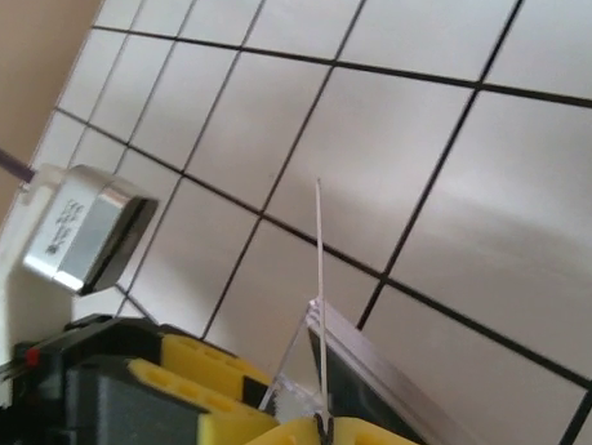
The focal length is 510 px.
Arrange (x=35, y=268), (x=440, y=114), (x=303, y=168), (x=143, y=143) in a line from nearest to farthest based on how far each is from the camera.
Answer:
(x=35, y=268)
(x=440, y=114)
(x=303, y=168)
(x=143, y=143)

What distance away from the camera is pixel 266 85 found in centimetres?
34.7

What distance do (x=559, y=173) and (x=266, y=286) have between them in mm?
161

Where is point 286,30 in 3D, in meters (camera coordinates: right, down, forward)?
(-0.006, -0.128, 0.351)

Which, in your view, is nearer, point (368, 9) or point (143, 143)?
point (368, 9)

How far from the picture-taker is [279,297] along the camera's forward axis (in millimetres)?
281

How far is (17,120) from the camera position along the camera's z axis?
0.65 m

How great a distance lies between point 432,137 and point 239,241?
0.440ft

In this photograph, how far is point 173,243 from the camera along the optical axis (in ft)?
1.20

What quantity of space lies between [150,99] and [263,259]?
229mm

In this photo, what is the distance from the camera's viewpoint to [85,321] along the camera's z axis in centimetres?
22.8

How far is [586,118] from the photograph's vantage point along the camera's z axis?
200mm

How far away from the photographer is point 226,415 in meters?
0.17

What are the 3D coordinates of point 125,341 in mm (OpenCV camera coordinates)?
(-73, 51, 219)

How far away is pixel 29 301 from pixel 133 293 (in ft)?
0.65

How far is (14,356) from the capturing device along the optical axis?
0.18 metres

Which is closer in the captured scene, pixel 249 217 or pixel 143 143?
pixel 249 217

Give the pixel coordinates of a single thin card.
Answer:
(320, 297)
